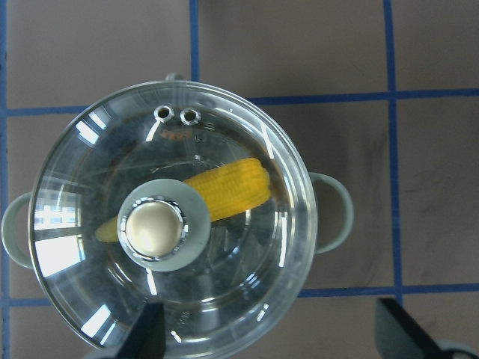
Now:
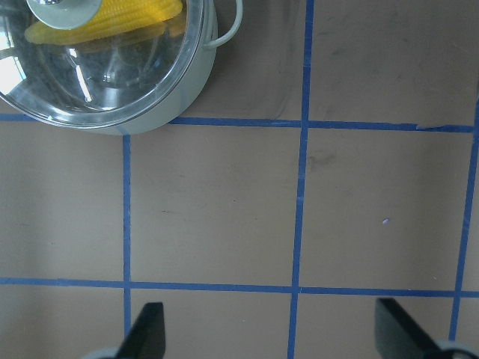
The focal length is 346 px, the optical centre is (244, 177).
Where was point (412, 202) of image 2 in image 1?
out of view
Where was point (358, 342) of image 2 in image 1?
out of view
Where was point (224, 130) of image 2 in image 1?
[309, 302]
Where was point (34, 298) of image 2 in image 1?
out of view
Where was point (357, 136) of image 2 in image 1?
[458, 300]
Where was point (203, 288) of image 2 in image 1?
out of view
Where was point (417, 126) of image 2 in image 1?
out of view
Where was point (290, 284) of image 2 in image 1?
out of view
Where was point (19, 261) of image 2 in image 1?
out of view
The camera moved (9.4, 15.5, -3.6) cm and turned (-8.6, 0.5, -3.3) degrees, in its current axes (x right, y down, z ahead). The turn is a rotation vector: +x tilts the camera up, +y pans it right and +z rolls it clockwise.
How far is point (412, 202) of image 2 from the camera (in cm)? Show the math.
Match in image 1: out of view, so can't triangulate
Depth ~ 48.5 cm
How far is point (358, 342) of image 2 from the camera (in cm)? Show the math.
Match in image 1: out of view, so can't triangulate
Depth ~ 51.2 cm
